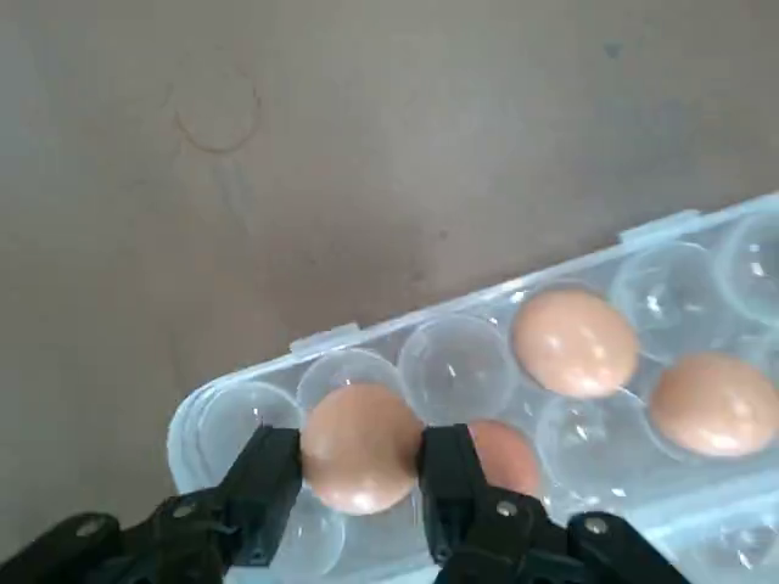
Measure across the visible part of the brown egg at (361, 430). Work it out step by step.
Physical size ≈ 3.4 cm
Opposite edges: (356, 514), (364, 384)
Size in the image = √((364 - 356)² + (514 - 384)²) = 130 px
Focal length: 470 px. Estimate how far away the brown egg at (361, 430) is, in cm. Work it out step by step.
Depth = focal length · physical size / size in the image = 470 · 3.4 / 130 = 12.3 cm
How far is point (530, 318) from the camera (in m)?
0.19
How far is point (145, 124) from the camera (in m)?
0.23
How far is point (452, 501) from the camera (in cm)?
10.0
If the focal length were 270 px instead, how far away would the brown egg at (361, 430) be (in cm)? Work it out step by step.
Depth = focal length · physical size / size in the image = 270 · 3.4 / 130 = 7.1 cm
